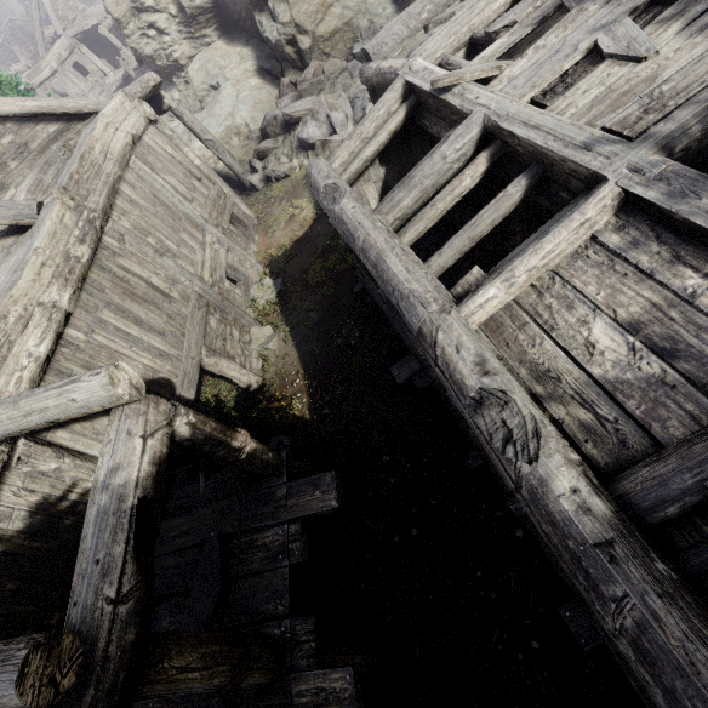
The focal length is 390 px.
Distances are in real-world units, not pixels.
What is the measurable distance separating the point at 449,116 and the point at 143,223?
6.57 meters

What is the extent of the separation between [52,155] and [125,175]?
308 centimetres

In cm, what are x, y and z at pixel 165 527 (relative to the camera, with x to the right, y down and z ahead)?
(-289, 266, 579)

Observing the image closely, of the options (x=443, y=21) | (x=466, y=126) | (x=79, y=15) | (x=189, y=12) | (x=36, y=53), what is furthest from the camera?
(x=36, y=53)

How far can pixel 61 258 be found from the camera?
6.35 meters

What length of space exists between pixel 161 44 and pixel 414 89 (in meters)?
16.4

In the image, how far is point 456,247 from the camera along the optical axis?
15.5ft

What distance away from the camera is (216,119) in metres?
15.4

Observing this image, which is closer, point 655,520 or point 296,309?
point 655,520

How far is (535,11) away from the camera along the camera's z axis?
5.67 m

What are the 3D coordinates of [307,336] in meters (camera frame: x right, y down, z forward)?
(-1.18, -0.42, 9.64)

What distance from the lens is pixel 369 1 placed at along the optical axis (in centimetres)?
1335

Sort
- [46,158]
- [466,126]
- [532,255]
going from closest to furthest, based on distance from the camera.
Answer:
[532,255]
[466,126]
[46,158]

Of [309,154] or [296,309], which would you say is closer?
[296,309]

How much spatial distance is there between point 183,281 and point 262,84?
459 inches

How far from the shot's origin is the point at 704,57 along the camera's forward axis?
390 cm

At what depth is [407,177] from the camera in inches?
213

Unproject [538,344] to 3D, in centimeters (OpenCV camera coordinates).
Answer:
(166, -8, 354)

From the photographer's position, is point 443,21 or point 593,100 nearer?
point 593,100

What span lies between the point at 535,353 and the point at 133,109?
1126cm

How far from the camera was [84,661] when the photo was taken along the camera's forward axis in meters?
2.72

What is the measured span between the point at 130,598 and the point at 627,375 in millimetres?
4278

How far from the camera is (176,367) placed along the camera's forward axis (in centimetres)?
753
